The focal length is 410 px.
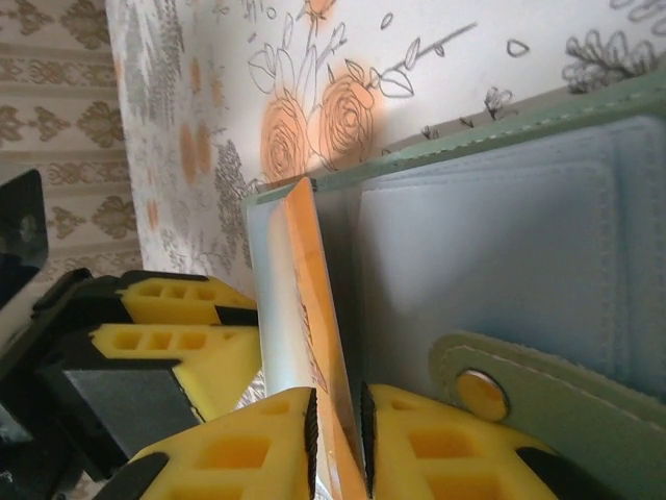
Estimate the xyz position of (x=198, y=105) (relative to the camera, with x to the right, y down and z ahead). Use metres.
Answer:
(-0.078, -0.082, 0.230)

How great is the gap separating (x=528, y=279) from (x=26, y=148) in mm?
700

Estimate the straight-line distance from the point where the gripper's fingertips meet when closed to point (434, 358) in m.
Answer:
0.024

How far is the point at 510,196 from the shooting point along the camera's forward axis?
72mm

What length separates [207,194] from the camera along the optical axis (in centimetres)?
23.8

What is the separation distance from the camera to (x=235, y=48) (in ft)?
0.559

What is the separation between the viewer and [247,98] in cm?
16.7

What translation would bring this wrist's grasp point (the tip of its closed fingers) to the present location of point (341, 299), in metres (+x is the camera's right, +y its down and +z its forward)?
(0.001, -0.020, 0.033)

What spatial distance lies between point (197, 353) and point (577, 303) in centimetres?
12.6

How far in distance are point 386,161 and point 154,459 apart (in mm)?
77

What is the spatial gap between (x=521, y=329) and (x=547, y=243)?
0.017 meters

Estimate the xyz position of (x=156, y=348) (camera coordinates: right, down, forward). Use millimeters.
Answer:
(-67, 37, 151)

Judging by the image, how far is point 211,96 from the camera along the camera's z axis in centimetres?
20.6

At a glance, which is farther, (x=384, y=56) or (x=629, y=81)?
(x=384, y=56)

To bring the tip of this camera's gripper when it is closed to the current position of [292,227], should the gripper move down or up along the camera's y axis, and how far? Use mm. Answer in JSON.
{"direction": "up", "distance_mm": 40}

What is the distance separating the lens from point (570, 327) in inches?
2.58

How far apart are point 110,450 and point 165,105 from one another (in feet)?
0.780

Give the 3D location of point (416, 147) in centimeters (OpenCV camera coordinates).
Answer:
(1.8, -2.3, 9.0)

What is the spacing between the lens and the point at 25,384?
13.7 centimetres

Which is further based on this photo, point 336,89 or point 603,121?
point 336,89

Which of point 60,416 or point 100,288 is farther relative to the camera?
point 100,288

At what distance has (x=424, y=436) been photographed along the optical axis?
0.071m

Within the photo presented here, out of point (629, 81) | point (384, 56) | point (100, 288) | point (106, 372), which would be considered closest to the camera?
point (629, 81)

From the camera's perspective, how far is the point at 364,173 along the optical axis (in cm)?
10.7

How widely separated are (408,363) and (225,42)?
15.9 centimetres

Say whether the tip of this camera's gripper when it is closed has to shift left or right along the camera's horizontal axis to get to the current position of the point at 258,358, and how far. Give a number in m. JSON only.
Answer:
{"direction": "left", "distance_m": 0.033}

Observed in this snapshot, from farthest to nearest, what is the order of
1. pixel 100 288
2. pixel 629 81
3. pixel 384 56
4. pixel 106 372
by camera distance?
pixel 100 288, pixel 106 372, pixel 384 56, pixel 629 81
